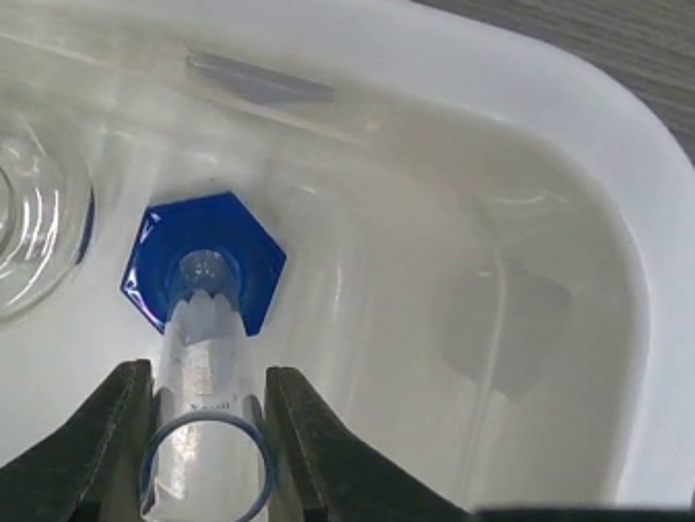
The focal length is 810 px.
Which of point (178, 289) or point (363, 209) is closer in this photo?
point (178, 289)

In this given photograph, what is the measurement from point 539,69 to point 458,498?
227 millimetres

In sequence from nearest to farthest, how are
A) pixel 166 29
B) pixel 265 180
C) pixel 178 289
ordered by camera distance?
pixel 166 29
pixel 178 289
pixel 265 180

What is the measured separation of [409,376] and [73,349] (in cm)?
12.4

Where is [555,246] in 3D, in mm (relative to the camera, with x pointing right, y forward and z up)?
(33, 138, 2)

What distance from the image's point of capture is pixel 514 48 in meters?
0.117

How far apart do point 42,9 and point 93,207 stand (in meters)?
0.178

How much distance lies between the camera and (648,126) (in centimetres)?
12.0

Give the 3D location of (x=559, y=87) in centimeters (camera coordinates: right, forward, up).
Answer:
(2.9, 11.8, 2.4)

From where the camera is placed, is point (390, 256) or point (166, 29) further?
point (390, 256)

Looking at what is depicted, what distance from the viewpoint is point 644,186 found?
12.0cm

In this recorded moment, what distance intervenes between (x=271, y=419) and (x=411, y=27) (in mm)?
61

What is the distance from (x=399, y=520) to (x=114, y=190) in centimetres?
22.7

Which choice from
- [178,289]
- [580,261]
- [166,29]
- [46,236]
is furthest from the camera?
[178,289]

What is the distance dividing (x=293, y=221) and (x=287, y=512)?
0.200m

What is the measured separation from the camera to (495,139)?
121mm

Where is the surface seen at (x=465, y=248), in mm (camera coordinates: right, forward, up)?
(41, 302, 4)

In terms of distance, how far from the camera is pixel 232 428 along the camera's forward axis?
0.404 ft

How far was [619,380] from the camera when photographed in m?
0.126

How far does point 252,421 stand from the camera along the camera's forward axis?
126 mm

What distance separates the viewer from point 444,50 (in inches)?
4.56

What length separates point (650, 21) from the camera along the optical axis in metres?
0.301

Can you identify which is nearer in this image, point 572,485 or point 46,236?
point 572,485
